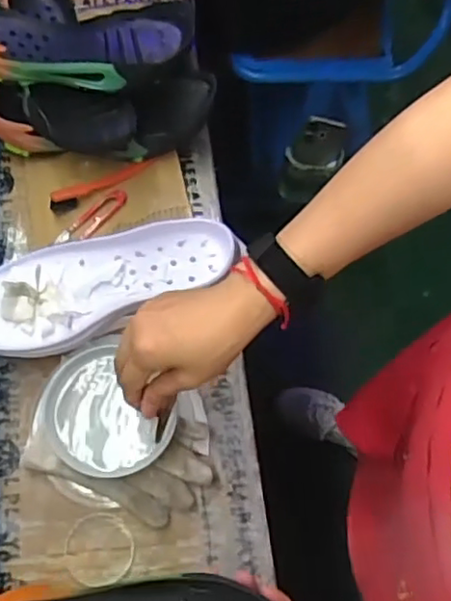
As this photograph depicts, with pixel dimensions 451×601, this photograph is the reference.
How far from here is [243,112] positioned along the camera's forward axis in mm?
1111

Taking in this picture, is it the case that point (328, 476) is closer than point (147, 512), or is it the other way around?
point (147, 512)

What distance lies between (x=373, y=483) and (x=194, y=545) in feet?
0.860

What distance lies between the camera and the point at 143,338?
445 millimetres

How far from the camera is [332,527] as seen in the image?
1.239 m

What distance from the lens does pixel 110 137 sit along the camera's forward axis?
2.033ft

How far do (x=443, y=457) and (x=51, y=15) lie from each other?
59.1 cm

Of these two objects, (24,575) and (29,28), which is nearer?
(24,575)

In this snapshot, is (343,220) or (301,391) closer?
(343,220)

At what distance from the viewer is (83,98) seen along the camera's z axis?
2.086 ft

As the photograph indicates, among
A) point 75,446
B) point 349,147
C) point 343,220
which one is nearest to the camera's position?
point 343,220

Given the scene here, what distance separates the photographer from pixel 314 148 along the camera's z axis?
110.6 cm

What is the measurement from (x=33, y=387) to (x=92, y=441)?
0.337 feet

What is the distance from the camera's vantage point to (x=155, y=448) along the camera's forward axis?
1.702ft

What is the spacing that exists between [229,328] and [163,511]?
19.8 centimetres

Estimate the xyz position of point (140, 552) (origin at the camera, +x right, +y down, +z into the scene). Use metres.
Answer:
(-0.075, 0.220, 0.546)

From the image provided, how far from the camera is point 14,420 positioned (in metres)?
0.579

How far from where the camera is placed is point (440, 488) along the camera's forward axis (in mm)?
442

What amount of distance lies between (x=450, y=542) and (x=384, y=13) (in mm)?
805

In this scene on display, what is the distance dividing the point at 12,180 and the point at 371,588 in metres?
0.601

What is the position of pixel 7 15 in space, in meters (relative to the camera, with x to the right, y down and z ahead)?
(-0.216, -0.281, 0.616)

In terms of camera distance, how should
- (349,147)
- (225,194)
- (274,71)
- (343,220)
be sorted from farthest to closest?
(225,194) → (349,147) → (274,71) → (343,220)

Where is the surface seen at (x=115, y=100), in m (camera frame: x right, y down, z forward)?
(-0.112, -0.203, 0.638)
